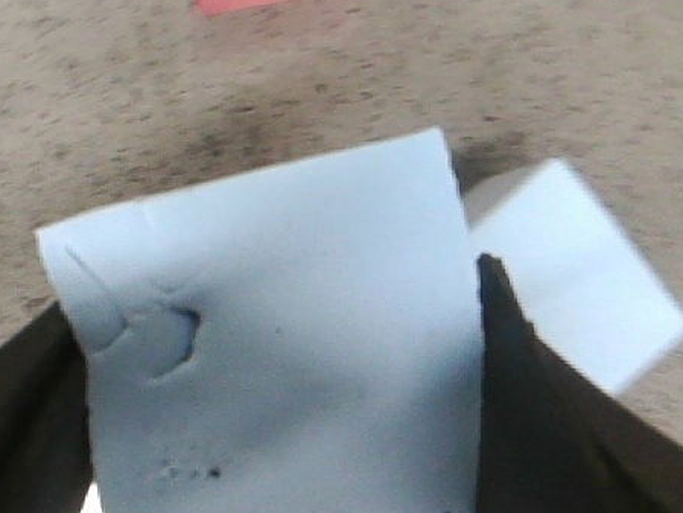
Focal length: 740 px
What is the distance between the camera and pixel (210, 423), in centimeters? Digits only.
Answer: 10.6
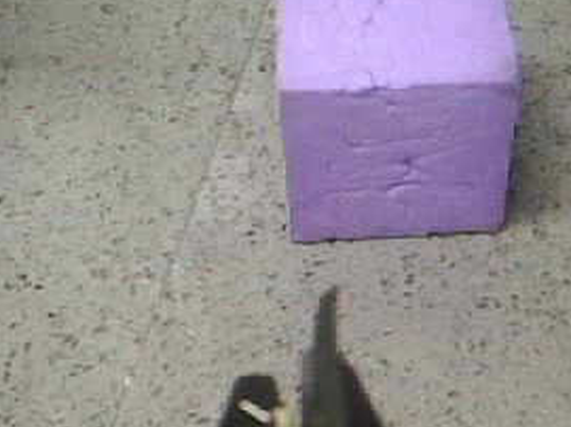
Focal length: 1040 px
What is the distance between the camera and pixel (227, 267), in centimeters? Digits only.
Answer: 28.8
